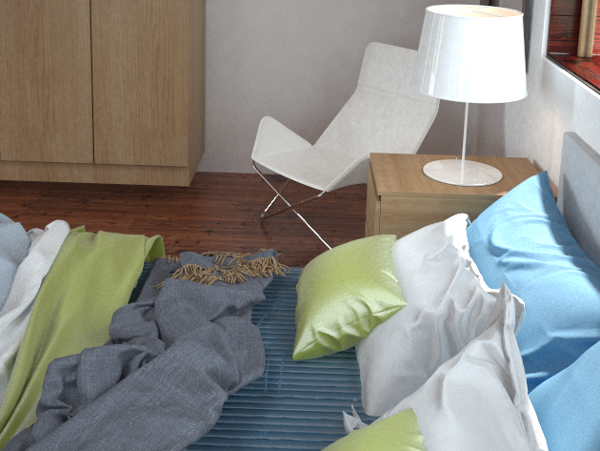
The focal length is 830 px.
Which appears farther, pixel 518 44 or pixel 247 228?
pixel 247 228

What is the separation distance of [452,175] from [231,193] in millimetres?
1566

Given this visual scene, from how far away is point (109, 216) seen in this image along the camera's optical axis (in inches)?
153

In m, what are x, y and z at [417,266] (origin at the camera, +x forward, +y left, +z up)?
(2.28, -0.31, -0.10)

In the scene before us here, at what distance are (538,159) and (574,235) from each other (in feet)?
1.96

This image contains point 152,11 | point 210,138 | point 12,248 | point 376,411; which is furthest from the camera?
point 210,138

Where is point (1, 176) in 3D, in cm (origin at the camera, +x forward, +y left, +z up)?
(395, 141, 23)

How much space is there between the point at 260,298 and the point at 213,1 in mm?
2262

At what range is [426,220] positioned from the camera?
9.32 ft

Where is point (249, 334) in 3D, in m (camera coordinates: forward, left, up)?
(2.21, 0.13, -0.27)

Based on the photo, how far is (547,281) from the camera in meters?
2.14

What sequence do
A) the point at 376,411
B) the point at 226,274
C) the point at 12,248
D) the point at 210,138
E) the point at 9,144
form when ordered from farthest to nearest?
the point at 210,138 → the point at 9,144 → the point at 12,248 → the point at 226,274 → the point at 376,411

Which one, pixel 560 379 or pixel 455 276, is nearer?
pixel 560 379

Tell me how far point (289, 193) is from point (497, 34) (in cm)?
181

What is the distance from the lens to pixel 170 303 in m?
2.19

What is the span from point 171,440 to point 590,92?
163cm

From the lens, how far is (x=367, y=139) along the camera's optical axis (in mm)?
3858

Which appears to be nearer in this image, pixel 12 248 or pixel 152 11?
pixel 12 248

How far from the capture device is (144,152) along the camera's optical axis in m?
3.86

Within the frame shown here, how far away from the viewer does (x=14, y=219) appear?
151 inches

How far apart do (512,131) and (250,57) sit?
1462 millimetres

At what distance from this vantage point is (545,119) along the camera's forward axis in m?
3.04

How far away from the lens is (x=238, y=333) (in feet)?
7.26
